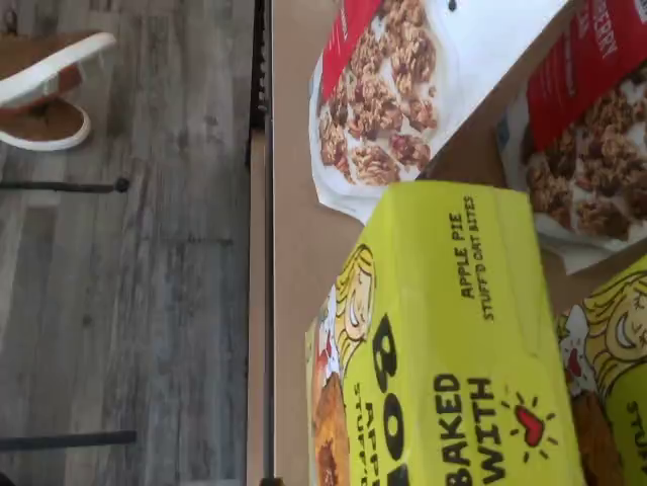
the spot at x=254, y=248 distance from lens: 1.073 m.
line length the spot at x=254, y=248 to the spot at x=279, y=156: 0.707 m.
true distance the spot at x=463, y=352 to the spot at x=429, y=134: 0.133 m.
